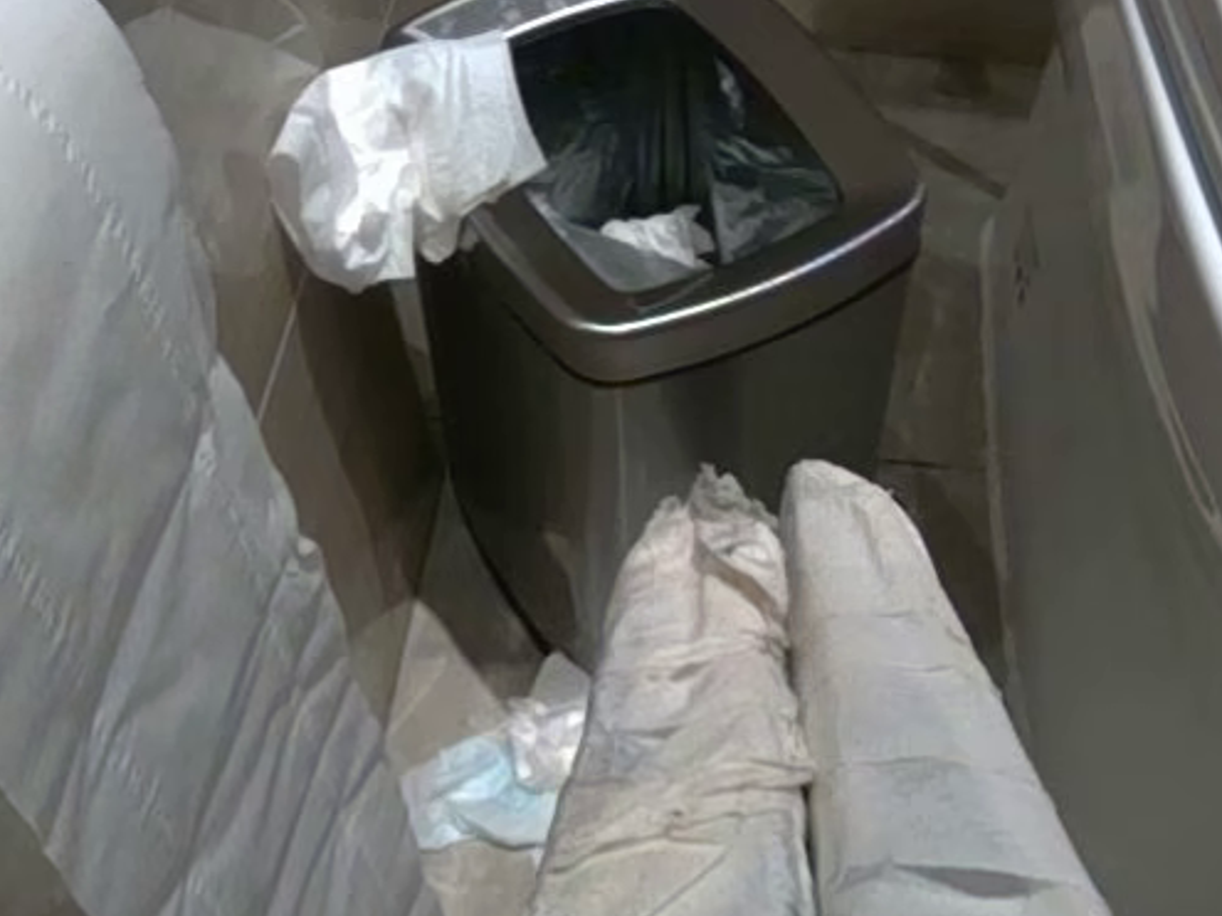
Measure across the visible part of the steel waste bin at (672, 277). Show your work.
Real size ≈ 22.1 cm
Edges: (430, 342), (926, 210)
Apparent size = √((926 - 430)² + (342 - 210)²) = 513 px
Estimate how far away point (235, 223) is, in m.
0.550
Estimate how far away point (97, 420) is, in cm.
21.7
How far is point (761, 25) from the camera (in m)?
0.688
